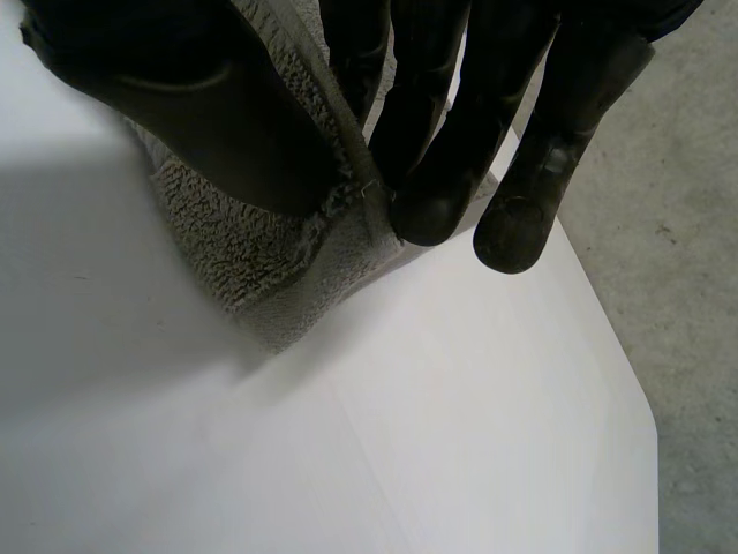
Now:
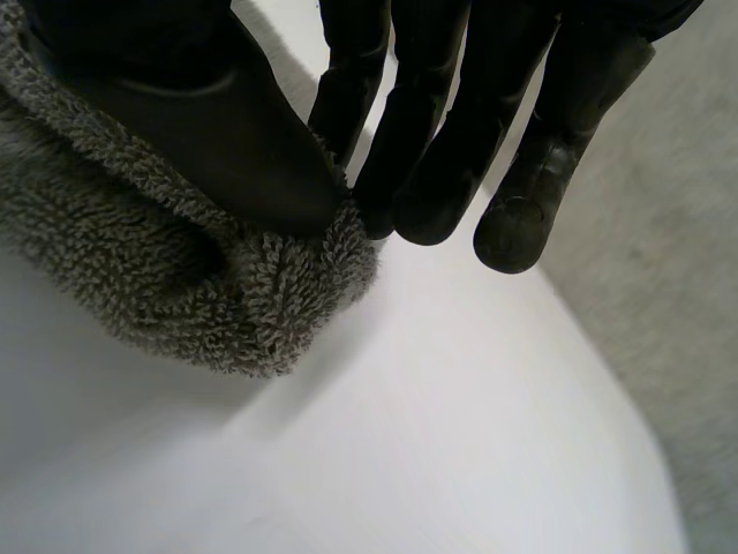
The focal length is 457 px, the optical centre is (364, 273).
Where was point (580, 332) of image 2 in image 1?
[595, 300]
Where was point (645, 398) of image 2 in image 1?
[650, 373]
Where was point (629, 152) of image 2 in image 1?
[673, 125]
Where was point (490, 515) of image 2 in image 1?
[465, 389]
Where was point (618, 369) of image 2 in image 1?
[628, 342]
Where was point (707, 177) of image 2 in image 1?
out of view
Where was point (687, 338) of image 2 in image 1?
[702, 319]
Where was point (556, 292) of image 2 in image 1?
[578, 258]
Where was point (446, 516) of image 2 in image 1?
[424, 372]
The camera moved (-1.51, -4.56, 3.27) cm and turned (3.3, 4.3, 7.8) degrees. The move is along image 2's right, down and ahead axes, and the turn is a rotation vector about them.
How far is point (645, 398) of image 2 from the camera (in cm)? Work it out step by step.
Same point in image 1: (650, 373)
Lens distortion: small
Corrected for the turn = (650, 373) rotated by (-3.3, -4.3, -7.8) degrees = (619, 359)
Disparity in y = 359 − 398 = -39 px
Pixels from centre = 359 − 273 = 86 px
Depth = (focal length × move down − pixels from centre × move ahead) / disparity = (457 × (-4.56) − 86 × 3.27) / (-39) = (-2083.92 − 281.22) / (-39) = -2365.14 / (-39) = 60.6 cm
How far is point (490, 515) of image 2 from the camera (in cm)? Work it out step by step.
Same point in image 1: (465, 389)
Lens distortion: small
Corrected for the turn = (465, 389) rotated by (-3.3, -4.3, -7.8) degrees = (447, 403)
Disparity in y = 403 − 515 = -112 px
Pixels from centre = 403 − 273 = 130 px
Depth = (focal length × move down − pixels from centre × move ahead) / disparity = (457 × (-4.56) − 130 × 3.27) / (-112) = (-2083.92 − 425.1) / (-112) = -2509.02 / (-112) = 22.4 cm
